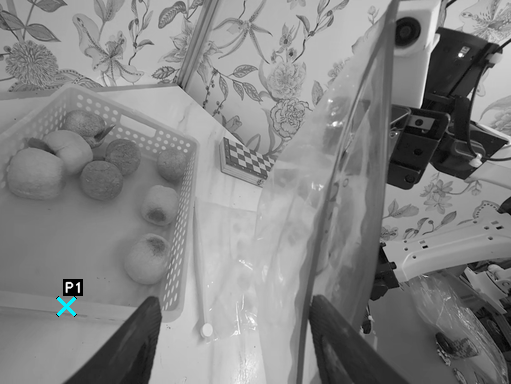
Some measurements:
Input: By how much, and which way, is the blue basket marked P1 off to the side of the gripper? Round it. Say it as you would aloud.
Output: Fifteen centimetres to the left
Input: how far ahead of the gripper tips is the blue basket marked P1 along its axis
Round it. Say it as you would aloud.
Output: Seven centimetres
